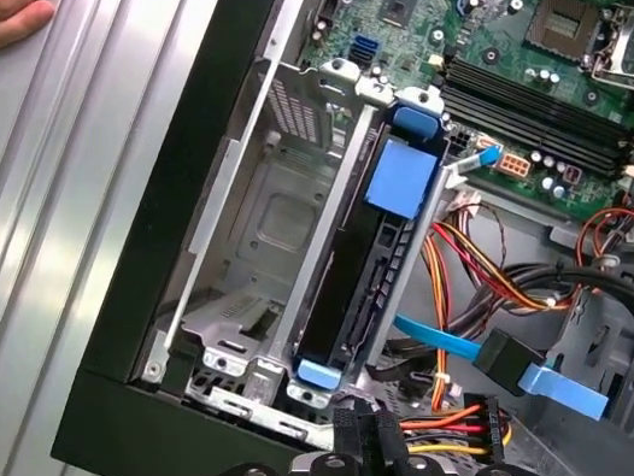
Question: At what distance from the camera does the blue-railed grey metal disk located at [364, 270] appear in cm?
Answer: Looks like 19.0 cm.

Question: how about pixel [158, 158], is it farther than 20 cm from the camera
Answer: No

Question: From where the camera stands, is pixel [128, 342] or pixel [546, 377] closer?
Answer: Pixel [546, 377], by the look of it.

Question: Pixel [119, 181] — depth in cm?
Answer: Its depth is about 35.3 cm.

